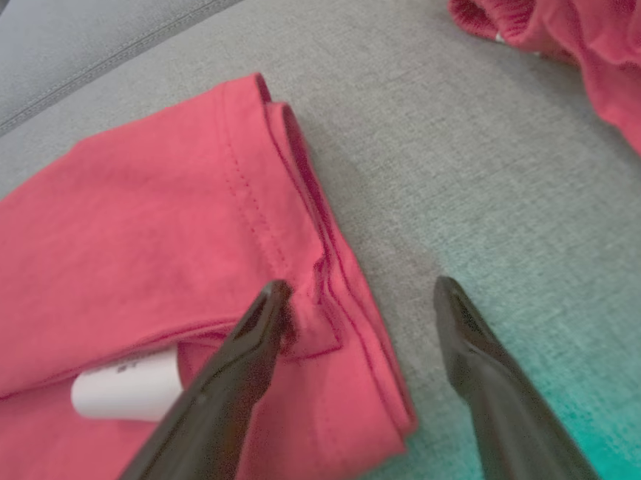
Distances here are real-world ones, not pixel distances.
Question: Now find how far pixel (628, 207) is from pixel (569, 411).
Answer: 5.7cm

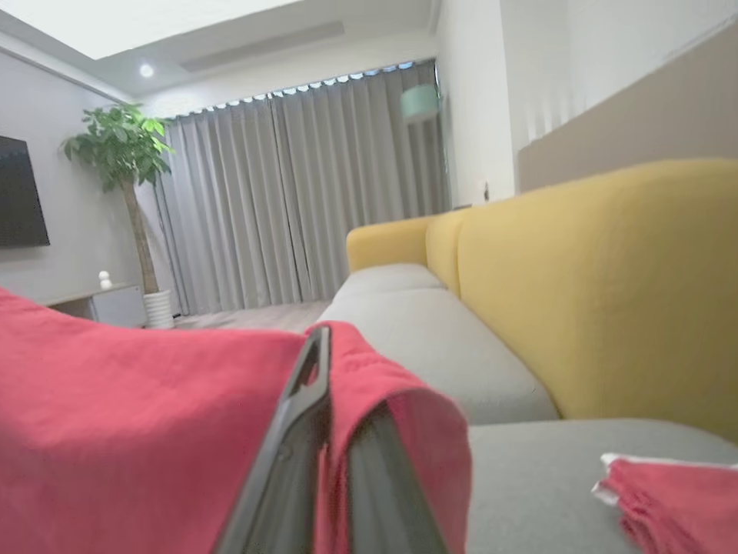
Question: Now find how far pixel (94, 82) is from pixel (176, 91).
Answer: 71.9cm

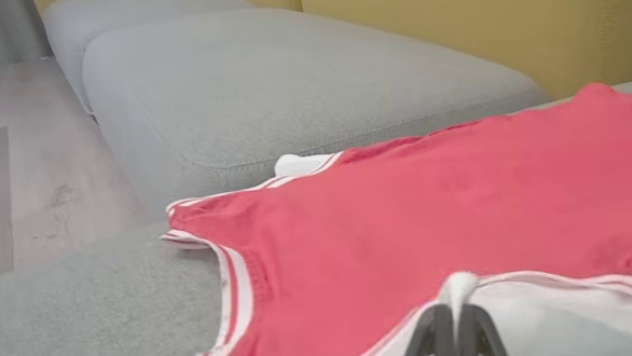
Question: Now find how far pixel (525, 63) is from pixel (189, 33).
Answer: 69.6cm

